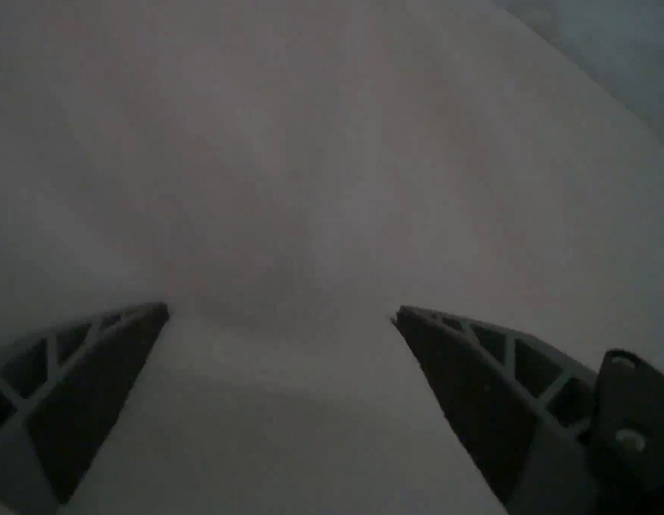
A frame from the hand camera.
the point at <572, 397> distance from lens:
73 millimetres
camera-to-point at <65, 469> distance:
65 millimetres
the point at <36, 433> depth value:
57 millimetres
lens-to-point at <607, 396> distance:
62 millimetres
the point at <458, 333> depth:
94 millimetres
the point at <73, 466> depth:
69 millimetres
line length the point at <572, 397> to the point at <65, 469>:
104 millimetres
